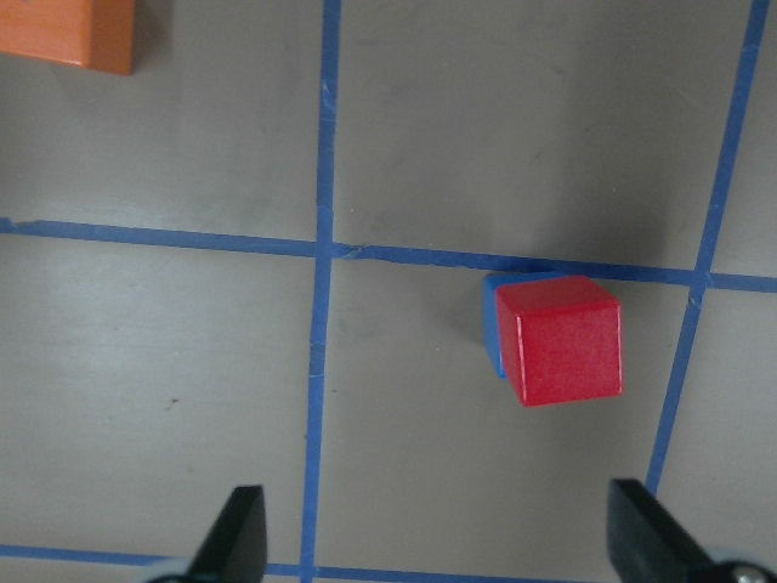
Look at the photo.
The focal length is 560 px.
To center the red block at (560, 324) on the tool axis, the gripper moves 6.6 centimetres to the right and 3.4 centimetres up.
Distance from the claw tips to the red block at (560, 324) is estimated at 12.8 centimetres.
